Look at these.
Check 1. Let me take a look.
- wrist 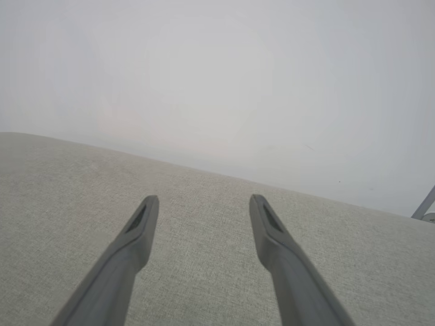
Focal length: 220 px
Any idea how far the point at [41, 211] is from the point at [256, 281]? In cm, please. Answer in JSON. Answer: {"result_cm": 25.7}
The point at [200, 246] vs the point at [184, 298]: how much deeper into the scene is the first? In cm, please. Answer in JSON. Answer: {"result_cm": 4.9}
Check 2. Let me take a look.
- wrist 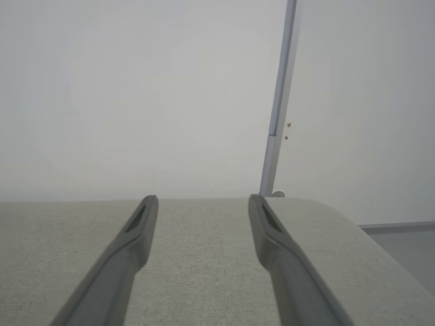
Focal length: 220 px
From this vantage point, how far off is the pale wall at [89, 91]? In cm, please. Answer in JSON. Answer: {"result_cm": 49.3}
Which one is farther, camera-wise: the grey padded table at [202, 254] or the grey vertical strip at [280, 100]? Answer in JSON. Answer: {"result": "grey vertical strip"}
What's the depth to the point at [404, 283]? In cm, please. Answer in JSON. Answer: {"result_cm": 31.5}
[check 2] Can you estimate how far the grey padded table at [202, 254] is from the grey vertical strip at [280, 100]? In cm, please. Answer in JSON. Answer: {"result_cm": 45.6}
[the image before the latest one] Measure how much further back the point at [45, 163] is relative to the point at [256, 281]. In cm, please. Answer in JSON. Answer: {"result_cm": 13.7}
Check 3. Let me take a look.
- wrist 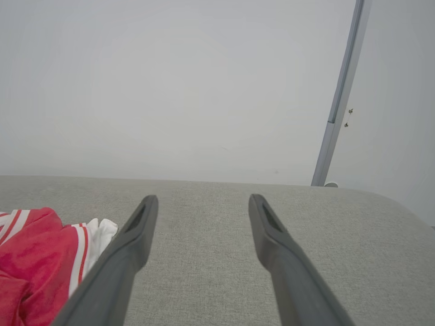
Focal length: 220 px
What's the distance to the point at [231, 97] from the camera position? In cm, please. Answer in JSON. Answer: {"result_cm": 55.6}
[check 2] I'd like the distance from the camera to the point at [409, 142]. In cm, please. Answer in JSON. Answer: {"result_cm": 76.8}
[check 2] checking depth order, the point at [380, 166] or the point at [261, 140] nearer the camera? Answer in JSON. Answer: {"result": "point at [261, 140]"}
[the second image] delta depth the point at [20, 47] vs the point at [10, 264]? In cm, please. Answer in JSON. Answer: {"result_cm": 16.3}
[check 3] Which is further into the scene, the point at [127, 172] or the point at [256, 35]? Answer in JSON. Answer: {"result": "point at [127, 172]"}
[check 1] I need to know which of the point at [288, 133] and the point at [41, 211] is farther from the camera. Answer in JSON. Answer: {"result": "point at [288, 133]"}
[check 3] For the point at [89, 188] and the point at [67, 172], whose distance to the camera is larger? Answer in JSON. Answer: {"result": "point at [67, 172]"}
